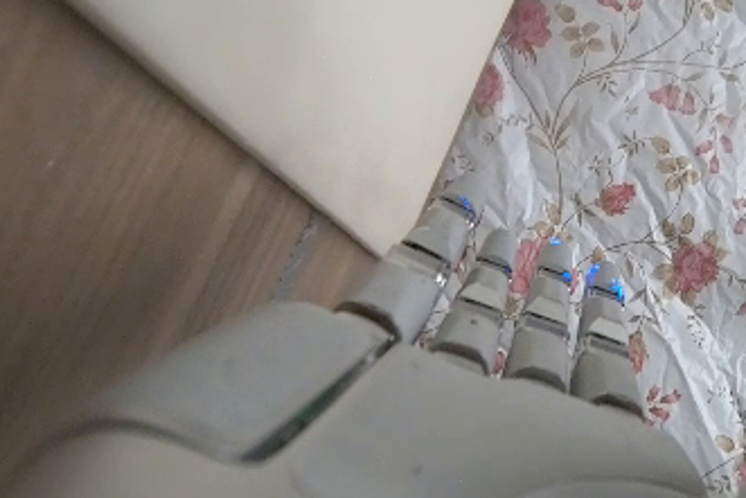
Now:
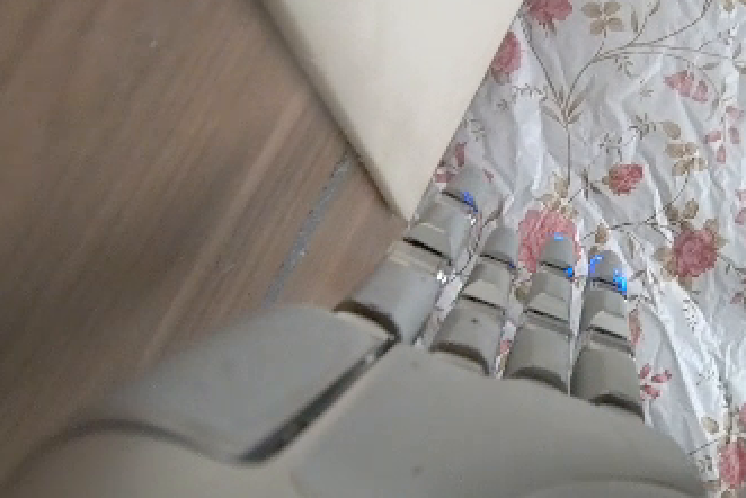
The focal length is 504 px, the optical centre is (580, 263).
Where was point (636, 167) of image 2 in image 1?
[628, 186]
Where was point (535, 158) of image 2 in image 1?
[525, 188]
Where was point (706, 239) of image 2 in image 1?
[706, 253]
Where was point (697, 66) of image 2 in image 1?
[682, 78]
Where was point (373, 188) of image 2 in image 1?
[351, 241]
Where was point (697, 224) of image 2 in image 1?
[695, 238]
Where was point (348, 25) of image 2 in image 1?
[280, 104]
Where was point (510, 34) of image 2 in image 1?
[490, 67]
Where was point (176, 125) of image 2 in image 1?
[95, 234]
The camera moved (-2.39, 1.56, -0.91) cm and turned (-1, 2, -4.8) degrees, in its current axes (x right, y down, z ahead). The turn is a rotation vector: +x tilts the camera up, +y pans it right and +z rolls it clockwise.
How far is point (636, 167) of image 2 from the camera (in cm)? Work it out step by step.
Match in image 1: (628, 186)
Lens distortion: small, but non-square pixels can throw off triangulation
Depth by eye: about 59.0 cm
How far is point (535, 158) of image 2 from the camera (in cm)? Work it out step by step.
Match in image 1: (525, 188)
Lens distortion: small, but non-square pixels can throw off triangulation
Depth by eye: about 57.5 cm
